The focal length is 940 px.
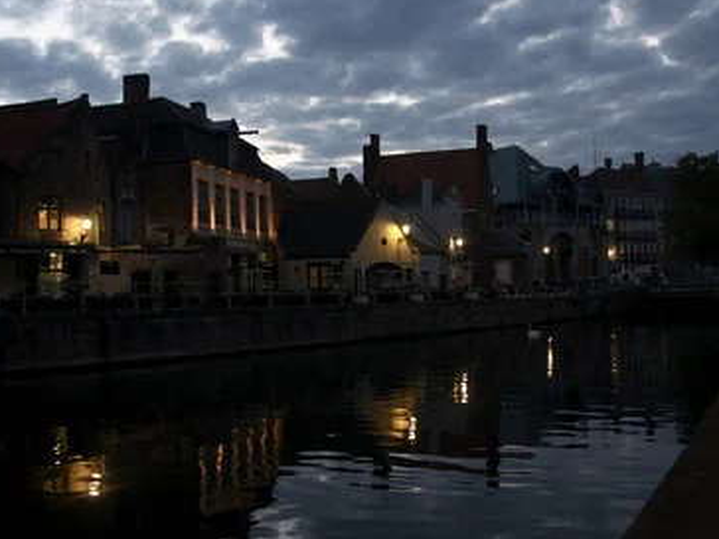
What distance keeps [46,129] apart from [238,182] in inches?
566

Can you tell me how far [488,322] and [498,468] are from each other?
148ft

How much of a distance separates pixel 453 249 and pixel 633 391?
49.1 meters

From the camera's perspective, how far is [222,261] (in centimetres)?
4933

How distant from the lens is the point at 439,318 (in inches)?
2111

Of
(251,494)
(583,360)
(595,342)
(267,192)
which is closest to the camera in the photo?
(251,494)

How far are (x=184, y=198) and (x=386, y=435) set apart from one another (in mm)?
32115

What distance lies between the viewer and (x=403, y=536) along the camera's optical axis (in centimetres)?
1072

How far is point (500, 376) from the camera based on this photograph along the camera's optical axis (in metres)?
30.9

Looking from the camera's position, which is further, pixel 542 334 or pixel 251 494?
pixel 542 334

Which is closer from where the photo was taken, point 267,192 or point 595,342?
point 595,342

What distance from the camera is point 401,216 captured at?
66057 millimetres

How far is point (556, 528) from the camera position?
1096 centimetres

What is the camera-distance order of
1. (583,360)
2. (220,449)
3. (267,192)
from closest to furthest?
(220,449) → (583,360) → (267,192)

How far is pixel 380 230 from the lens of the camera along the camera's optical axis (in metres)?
61.9

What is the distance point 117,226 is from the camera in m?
45.9

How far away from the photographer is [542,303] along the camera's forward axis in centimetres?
6671

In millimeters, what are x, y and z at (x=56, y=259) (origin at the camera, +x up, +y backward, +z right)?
(436, -41354, -13472)

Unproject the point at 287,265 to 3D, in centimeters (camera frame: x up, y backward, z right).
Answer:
(25, -5853, -449)

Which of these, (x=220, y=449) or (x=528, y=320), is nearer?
(x=220, y=449)

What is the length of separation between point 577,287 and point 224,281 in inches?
1506

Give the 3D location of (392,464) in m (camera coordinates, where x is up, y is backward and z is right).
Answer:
(-3.13, -15.26, 0.52)

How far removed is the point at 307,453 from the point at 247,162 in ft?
136
